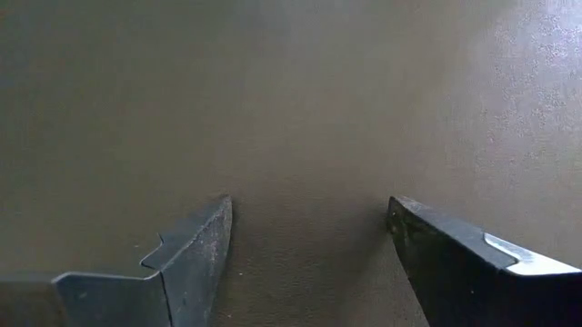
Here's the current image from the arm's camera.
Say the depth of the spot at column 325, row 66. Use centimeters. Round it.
12 centimeters from the camera.
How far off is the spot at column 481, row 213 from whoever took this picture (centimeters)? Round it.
Depth: 11 centimeters.
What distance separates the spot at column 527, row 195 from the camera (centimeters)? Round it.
It's 11 centimeters away.
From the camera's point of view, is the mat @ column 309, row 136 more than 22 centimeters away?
No
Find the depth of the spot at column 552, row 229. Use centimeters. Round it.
Depth: 11 centimeters.
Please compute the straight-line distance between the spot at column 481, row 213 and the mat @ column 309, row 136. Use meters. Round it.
Best guess: 0.07 meters.
